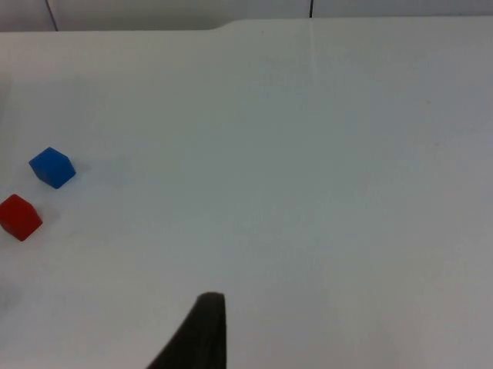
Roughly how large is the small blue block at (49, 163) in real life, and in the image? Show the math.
Actual span ≈ 3.9 cm
Edges: (41, 153), (64, 183)
Span in pixels = √((64 - 41)² + (183 - 153)²) = 38 px
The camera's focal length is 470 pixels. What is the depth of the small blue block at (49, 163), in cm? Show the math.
Depth = focal length × actual span / span in pixels = 470 × 3.9 / 38 = 48.2 cm
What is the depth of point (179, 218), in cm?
48.5
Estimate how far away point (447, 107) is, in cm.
58.8
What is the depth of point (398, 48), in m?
0.67
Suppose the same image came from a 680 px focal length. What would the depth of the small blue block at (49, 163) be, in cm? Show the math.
Depth = focal length × actual span / span in pixels = 680 × 3.9 / 38 = 69.8 cm
